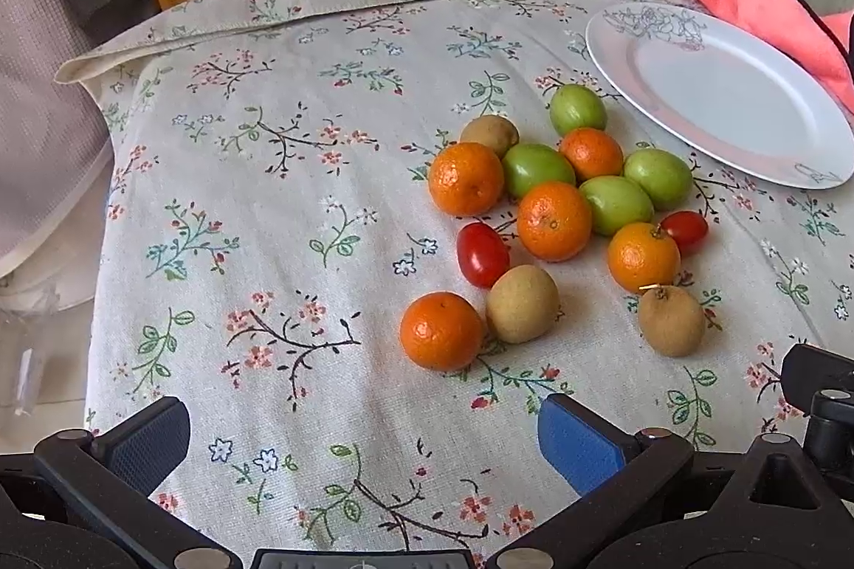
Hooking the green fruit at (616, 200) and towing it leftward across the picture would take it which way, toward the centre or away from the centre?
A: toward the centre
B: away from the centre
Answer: A
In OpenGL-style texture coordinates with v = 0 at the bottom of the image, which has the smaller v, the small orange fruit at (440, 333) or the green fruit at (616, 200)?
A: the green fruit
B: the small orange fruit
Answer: B
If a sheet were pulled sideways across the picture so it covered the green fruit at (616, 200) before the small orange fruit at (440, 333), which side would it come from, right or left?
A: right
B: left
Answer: A
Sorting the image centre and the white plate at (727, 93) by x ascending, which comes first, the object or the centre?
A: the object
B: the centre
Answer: B
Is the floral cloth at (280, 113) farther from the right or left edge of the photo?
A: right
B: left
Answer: A
